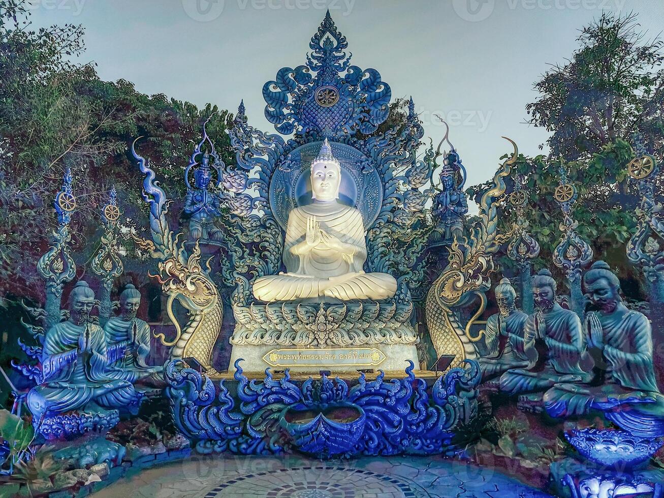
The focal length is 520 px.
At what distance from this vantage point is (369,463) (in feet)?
20.5

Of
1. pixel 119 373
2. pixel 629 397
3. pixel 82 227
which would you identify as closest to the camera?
pixel 629 397

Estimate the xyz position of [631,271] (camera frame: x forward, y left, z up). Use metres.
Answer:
(5.89, -3.36, -0.25)

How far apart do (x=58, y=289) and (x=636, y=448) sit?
21.6 feet

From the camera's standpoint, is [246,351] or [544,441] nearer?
[544,441]

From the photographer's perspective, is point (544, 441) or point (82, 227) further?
point (82, 227)

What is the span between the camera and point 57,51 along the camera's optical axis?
28.7ft

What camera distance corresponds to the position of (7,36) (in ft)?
26.4

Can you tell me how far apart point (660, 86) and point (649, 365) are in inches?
195

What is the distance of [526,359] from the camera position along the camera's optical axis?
6227 mm

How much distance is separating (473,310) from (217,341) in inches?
142

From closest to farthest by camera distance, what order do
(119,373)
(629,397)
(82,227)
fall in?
(629,397) < (119,373) < (82,227)

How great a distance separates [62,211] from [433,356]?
517 cm

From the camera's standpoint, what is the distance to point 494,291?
279 inches

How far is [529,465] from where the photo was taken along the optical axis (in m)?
5.80

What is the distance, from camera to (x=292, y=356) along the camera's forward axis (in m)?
7.01

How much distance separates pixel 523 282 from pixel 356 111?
347 cm

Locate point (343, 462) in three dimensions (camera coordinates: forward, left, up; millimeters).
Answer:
(6332, -141, -2575)

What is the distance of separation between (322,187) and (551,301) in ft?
11.6

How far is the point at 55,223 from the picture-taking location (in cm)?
798

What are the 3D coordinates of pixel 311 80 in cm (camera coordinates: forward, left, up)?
(797, 32, 256)

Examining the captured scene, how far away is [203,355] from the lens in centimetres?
716
